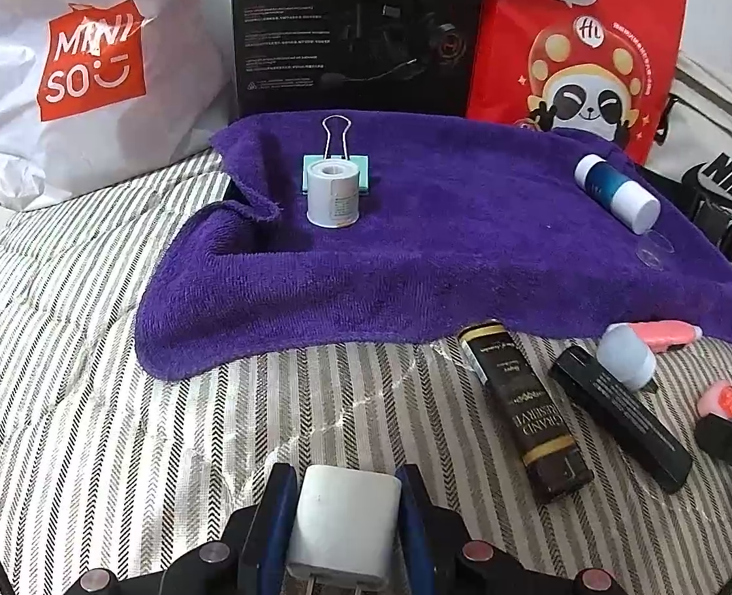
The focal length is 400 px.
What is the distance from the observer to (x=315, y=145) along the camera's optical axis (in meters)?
0.29

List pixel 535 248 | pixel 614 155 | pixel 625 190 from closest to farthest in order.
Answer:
pixel 535 248 < pixel 625 190 < pixel 614 155

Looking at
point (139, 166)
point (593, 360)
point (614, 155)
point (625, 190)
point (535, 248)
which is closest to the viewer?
point (593, 360)

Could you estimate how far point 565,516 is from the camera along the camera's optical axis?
111 millimetres

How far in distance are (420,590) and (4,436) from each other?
0.18 metres

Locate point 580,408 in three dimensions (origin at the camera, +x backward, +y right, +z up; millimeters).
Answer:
(-146, 91, -42)

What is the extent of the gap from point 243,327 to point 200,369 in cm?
2.5

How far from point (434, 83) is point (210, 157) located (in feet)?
0.68

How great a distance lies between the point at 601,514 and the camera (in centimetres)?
11.1

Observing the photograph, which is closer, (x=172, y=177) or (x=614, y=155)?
(x=172, y=177)

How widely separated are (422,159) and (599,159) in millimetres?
156

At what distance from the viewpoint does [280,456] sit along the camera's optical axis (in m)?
0.12

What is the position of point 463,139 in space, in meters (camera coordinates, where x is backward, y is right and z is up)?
(-0.312, 0.081, 0.135)

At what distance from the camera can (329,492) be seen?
9.2cm

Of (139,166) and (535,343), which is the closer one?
(535,343)

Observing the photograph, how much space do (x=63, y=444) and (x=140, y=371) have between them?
0.05 m

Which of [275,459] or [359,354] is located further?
[359,354]

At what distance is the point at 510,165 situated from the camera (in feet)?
1.04

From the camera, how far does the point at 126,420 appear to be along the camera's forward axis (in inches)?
5.07

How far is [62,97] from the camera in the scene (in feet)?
0.66

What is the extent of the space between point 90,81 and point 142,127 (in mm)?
62

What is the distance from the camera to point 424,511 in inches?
3.34

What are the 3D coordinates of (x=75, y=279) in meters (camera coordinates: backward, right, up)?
(-0.191, -0.169, 0.019)
